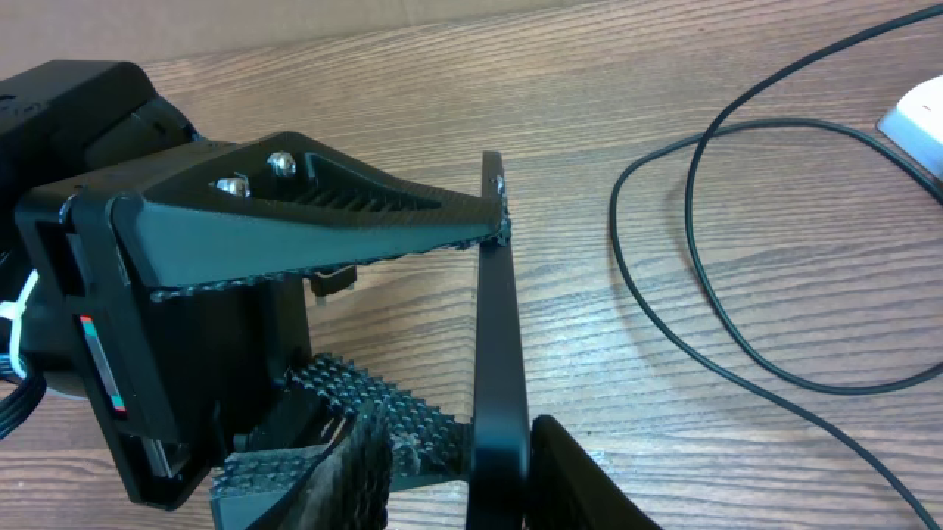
- depth of the white plug at [911, 124]
- 324 millimeters
- The white plug at [911, 124] is to the right of the end effector, true?
- yes
- Gripper frame: the white plug at [911, 124]'s up/down offset from the tool axis?
- up 23 millimeters
